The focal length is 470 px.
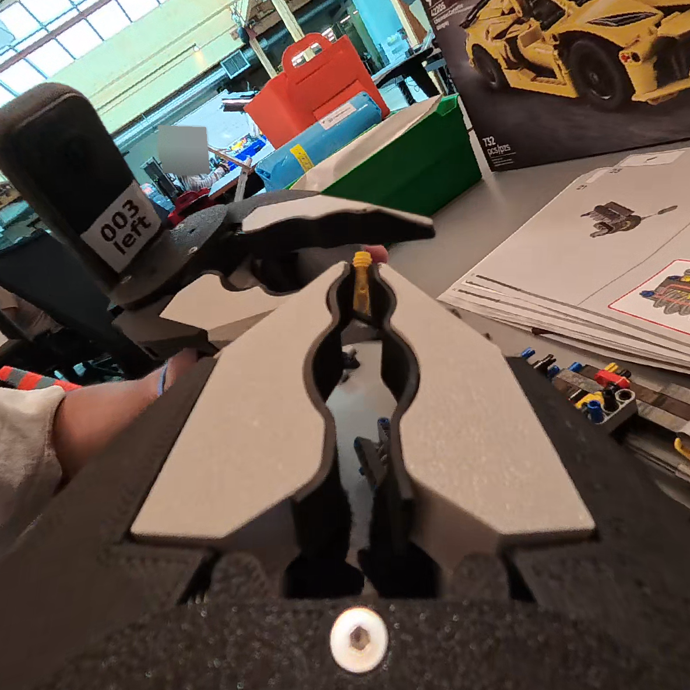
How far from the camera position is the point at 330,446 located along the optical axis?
7.8 centimetres

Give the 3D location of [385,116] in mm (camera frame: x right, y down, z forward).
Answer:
(127, -708, 1391)

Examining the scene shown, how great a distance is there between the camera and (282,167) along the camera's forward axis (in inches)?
47.89

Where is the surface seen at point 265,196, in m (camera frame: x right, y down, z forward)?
(-0.040, -0.078, 0.240)

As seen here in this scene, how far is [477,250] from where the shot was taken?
1.398 feet

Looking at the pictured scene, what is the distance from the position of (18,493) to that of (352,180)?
417 millimetres

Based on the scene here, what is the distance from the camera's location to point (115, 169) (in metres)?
0.221

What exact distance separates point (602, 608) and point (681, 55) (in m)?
0.424

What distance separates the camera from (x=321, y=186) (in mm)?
516

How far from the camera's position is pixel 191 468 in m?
0.076

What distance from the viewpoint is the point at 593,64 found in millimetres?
374

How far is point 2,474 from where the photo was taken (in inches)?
15.20

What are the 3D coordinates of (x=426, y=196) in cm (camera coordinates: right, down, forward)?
(9.9, -18.1, 54.8)

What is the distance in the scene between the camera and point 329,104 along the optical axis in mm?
1352
